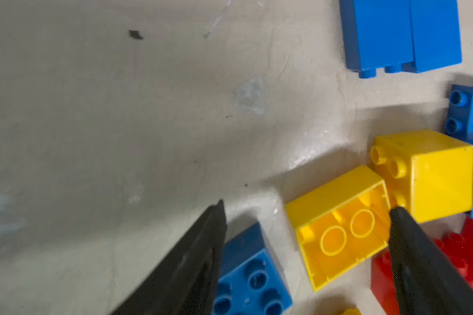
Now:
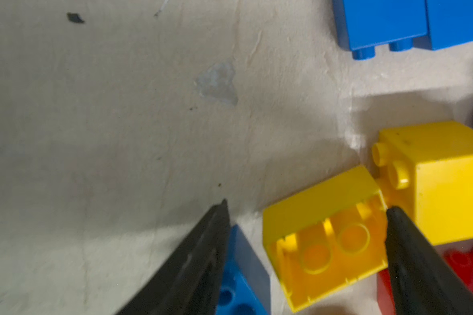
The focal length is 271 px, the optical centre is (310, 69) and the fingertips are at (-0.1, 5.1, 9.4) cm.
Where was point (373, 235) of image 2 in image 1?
[377, 218]
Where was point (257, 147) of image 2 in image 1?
[280, 150]
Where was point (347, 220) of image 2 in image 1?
[356, 208]
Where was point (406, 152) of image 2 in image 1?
[401, 149]
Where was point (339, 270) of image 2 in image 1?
[350, 252]
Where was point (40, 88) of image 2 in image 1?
[93, 95]
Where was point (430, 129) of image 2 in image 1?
[414, 134]
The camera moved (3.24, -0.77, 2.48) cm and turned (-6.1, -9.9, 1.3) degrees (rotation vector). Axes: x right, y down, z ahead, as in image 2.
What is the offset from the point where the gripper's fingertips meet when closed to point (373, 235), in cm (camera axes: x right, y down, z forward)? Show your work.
Same point in image 1: (377, 218)
Lens distortion: small
Corrected for the turn = (377, 218) rotated by (6.1, 9.9, -1.3) degrees = (428, 188)
Disparity in x = 428 - 373 = 55 px
Pixels from centre = 428 - 310 = 118 px
Depth = (focal length * move right - pixels from centre * move ahead) / disparity = (271 * 3.24 - 118 * 2.48) / 55 = (878.04 - 292.64) / 55 = 585.4 / 55 = 10.6 cm
Right of the camera ~ 2.5 cm
Down from the camera ~ 6.1 cm
Offset = (right, down, depth) - fingertips = (2.5, 6.1, 10.6) - (-0.1, 5.1, 9.4) = (2.6, 1.0, 1.2) cm
Between the fingers? maybe
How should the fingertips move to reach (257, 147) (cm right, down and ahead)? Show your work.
Same point in image 1: (280, 150)
Lens distortion: small
Corrected for the turn = (280, 150) rotated by (6.1, 9.9, -1.3) degrees = (329, 119)
Disparity in x = 329 - 257 = 72 px
Pixels from centre = 329 - 310 = 19 px
Depth = (focal length * move right - pixels from centre * move ahead) / disparity = (271 * 3.24 - 19 * 2.48) / 72 = (878.04 - 47.12) / 72 = 830.92 / 72 = 11.5 cm
Right of the camera ~ -2.2 cm
Down from the camera ~ 3.1 cm
Offset = (right, down, depth) - fingertips = (-2.2, 3.1, 11.5) - (-0.1, 5.1, 9.4) = (-2.1, -2.0, 2.1) cm
Between the fingers? no
